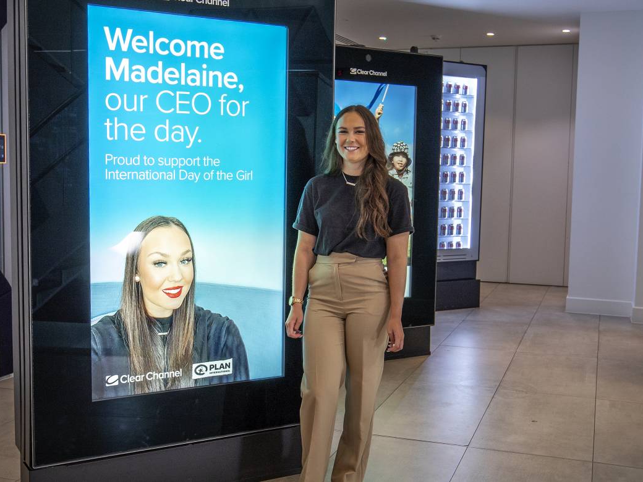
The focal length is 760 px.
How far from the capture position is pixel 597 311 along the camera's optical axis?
871 centimetres

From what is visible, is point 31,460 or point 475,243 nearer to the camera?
point 31,460

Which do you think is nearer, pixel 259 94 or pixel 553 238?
pixel 259 94

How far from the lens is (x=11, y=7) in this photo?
2870 millimetres

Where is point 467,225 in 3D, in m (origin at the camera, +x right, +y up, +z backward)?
(1.57, 0.16, -8.45)

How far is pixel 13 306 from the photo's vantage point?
9.72ft

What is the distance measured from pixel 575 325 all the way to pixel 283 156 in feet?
17.8

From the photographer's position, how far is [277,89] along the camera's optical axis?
3426 millimetres

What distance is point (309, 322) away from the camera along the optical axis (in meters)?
3.17

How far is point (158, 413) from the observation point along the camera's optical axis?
3.24 m

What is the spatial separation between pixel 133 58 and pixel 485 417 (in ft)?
9.98

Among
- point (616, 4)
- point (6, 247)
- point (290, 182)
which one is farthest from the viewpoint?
point (616, 4)

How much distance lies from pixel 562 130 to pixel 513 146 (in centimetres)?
66

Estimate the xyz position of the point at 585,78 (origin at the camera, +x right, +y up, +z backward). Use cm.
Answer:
(285, 177, -855)

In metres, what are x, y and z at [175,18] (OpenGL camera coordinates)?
(-0.61, 0.93, -3.13)

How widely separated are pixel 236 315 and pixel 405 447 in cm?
133

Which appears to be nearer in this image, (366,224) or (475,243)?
(366,224)

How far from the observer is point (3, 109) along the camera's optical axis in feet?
16.6

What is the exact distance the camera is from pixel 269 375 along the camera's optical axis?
3534mm

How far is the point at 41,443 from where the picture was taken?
2.99 meters

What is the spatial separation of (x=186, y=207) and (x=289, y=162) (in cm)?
55

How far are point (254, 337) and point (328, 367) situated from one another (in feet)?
1.64

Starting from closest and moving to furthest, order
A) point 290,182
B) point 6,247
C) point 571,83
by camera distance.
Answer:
point 290,182 → point 6,247 → point 571,83
